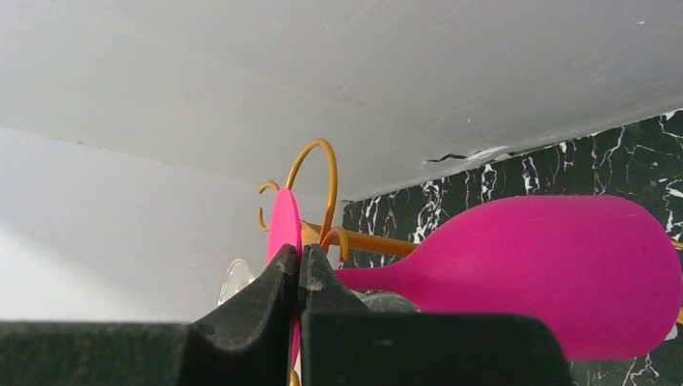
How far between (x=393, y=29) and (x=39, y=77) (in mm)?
439

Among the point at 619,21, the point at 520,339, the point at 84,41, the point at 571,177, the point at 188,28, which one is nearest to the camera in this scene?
the point at 520,339

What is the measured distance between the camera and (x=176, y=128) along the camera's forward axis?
0.613 meters

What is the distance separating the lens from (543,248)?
16.0 cm

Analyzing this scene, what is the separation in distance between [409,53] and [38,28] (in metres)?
0.365

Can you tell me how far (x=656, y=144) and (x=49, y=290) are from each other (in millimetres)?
813

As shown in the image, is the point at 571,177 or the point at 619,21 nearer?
the point at 619,21

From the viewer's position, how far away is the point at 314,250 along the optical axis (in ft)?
0.440

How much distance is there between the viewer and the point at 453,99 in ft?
1.482

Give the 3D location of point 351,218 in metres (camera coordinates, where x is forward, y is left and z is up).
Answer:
(0.857, -0.019, -0.053)

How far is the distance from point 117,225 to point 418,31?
597 millimetres

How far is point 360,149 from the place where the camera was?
0.615 metres

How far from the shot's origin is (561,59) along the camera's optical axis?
0.363 m

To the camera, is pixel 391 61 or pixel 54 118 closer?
pixel 391 61

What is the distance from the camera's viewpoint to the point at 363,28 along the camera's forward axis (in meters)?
0.357

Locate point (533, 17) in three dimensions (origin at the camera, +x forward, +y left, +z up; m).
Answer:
(0.320, -0.143, 0.130)

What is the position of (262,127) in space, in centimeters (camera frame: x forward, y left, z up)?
(58.5, 11.1, 9.1)

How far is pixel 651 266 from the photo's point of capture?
158 millimetres

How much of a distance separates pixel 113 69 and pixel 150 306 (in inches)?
16.26

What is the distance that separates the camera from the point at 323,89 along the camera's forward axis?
466mm

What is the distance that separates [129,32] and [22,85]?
23.7cm

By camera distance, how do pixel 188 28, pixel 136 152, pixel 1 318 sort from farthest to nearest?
pixel 136 152
pixel 1 318
pixel 188 28
